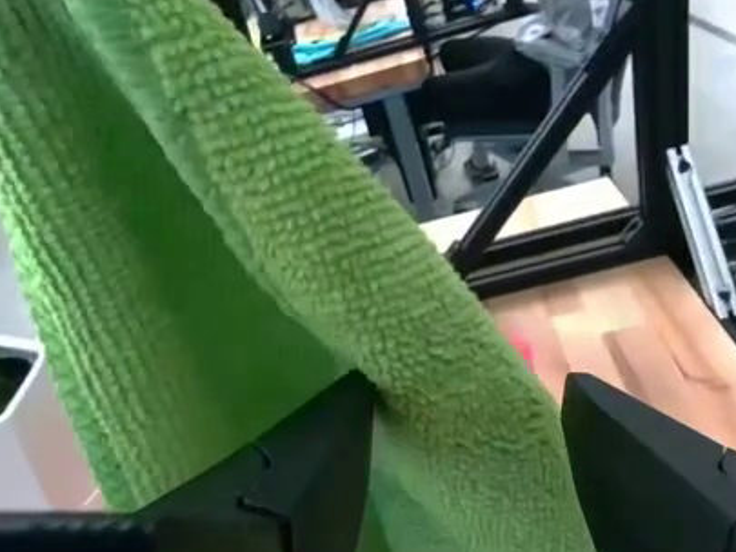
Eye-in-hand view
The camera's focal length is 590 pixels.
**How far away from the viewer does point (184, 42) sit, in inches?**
3.5 in

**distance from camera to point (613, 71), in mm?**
527 mm

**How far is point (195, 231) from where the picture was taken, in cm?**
10.9 cm

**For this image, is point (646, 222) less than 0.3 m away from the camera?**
no

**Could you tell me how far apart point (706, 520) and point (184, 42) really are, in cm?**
9.2 cm

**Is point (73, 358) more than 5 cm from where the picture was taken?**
yes

